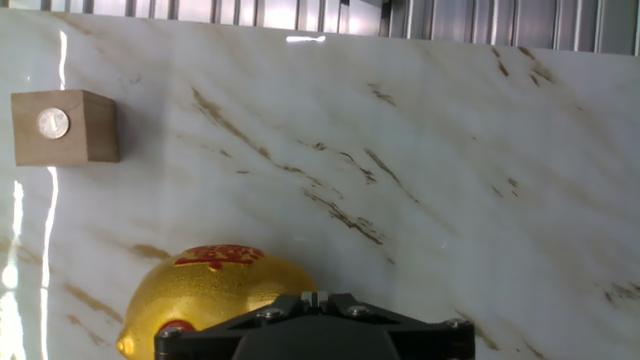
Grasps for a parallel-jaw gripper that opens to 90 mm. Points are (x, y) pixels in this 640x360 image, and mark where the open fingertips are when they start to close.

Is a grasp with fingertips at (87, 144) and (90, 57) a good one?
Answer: No

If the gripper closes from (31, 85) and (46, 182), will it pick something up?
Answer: Yes

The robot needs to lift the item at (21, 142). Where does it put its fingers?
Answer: [[64, 81], [70, 182]]

